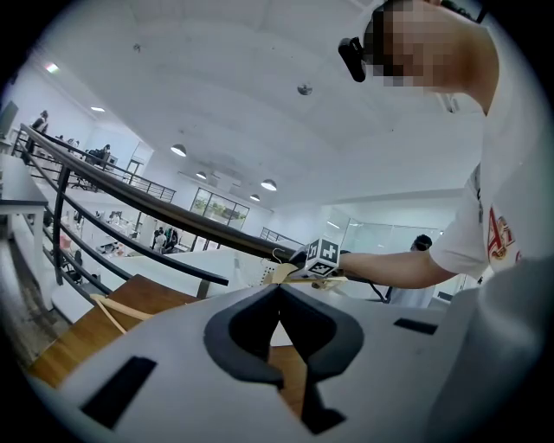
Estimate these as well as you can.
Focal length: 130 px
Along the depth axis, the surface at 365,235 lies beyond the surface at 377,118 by one hundred ninety-six centimetres.
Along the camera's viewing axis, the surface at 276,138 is three hundred fifty centimetres out.
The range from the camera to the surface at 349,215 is four hundred five centimetres.
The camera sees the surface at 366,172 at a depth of two hundred twelve centimetres.
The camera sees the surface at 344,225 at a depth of four hundred fourteen centimetres.
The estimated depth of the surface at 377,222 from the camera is three hundred thirty-seven centimetres.
